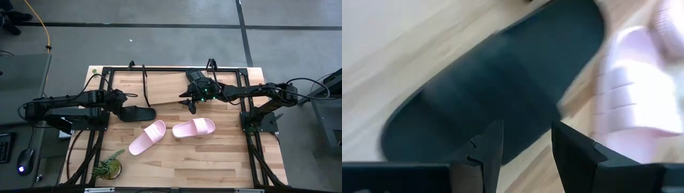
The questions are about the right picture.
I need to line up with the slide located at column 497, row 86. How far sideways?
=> 0.026 m left.
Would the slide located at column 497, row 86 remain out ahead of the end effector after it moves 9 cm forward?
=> No.
